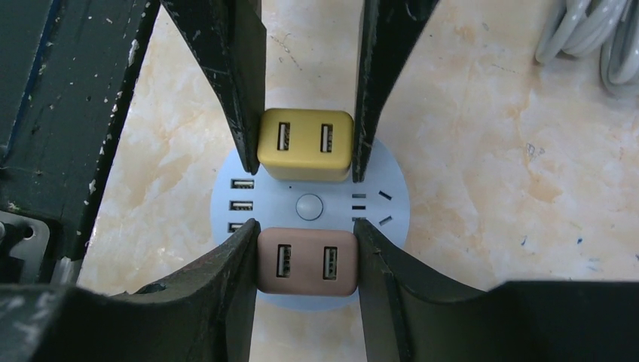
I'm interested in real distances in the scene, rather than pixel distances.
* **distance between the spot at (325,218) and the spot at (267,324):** 0.082 m.
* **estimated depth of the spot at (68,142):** 0.217 m.
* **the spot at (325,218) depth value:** 0.181 m.
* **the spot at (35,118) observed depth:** 0.219 m.
